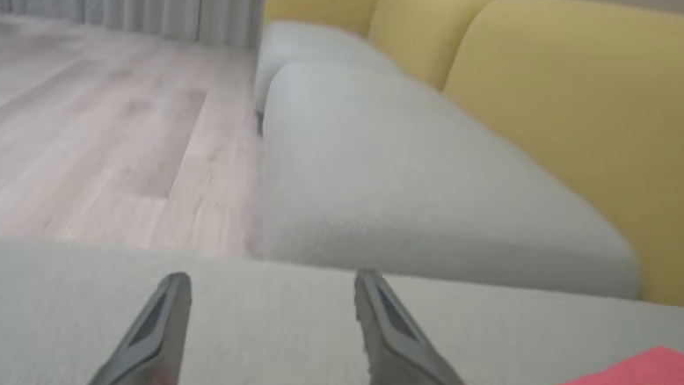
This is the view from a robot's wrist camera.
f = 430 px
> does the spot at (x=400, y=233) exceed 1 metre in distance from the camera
no
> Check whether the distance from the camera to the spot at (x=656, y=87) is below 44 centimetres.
no
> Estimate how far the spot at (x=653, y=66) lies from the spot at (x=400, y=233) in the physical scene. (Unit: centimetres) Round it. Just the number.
61
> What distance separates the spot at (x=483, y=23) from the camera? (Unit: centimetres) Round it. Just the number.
151
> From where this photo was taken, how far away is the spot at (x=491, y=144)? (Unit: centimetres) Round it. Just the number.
104
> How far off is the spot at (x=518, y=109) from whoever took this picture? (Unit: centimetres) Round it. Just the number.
122
